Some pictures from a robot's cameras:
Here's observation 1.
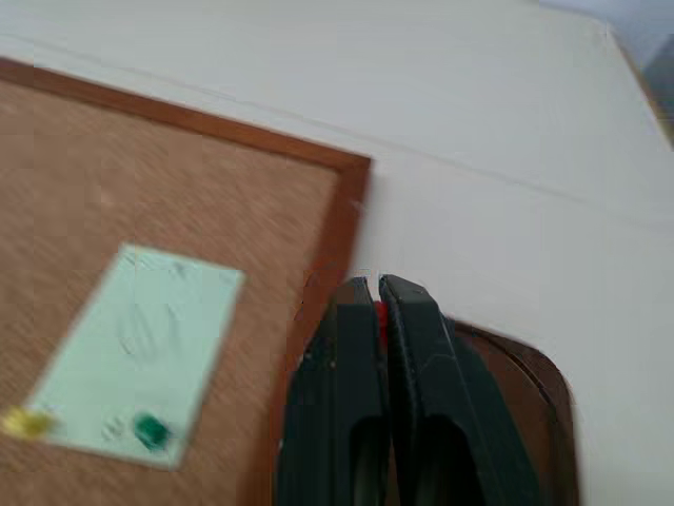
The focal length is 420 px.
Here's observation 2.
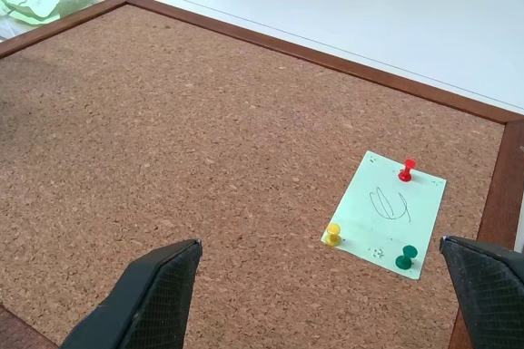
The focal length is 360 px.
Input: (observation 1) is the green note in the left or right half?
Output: left
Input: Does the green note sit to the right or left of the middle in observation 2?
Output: right
